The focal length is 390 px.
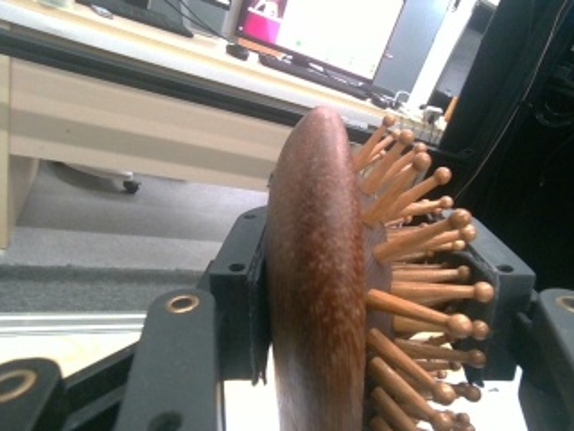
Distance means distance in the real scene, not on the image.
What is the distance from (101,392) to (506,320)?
77 mm

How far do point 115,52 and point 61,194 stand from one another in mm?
814

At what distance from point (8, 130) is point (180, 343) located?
4.275ft

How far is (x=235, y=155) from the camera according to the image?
1.35 metres

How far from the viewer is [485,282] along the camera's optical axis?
78 millimetres

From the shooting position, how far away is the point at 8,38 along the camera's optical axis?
0.74m

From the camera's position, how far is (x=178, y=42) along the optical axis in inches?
46.73

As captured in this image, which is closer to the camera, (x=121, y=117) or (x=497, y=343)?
(x=497, y=343)

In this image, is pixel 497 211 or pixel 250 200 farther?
pixel 250 200

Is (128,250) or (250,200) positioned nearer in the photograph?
(128,250)

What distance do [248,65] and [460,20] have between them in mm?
3692

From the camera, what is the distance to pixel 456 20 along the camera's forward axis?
3959 millimetres

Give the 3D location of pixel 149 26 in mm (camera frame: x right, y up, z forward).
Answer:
(-430, 597, 1248)

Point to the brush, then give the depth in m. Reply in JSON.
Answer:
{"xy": [320, 290], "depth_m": 0.065}

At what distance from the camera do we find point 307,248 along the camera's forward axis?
68 millimetres

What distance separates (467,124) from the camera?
4.024 ft

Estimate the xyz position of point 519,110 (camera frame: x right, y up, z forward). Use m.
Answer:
(0.735, 0.333, 1.175)

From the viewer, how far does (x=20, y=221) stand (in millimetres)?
1384
